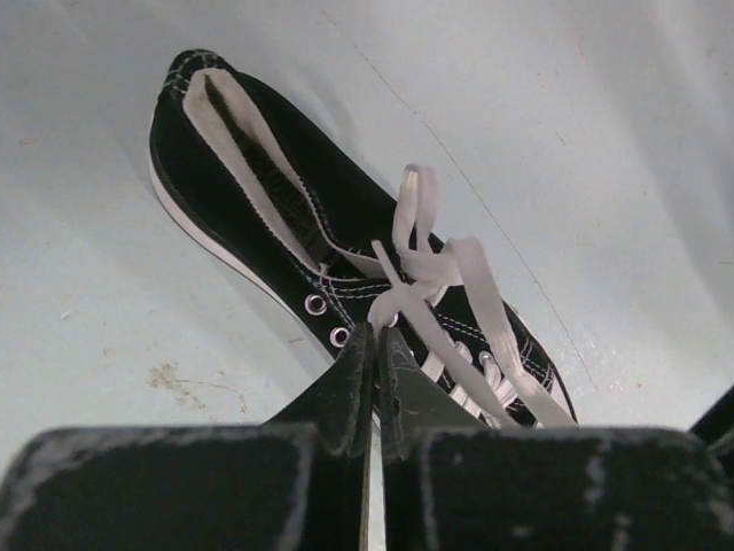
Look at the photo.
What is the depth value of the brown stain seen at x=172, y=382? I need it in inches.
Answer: Approximately 8.0 inches.
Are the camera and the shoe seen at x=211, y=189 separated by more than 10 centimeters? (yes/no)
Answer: Yes
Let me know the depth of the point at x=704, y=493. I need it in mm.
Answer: Looks like 31 millimeters.
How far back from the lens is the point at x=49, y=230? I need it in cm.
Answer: About 18.5 centimeters from the camera.
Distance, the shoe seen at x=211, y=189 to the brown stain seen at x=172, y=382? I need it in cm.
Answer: roughly 8.6 centimeters
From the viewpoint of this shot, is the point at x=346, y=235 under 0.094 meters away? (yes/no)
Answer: No
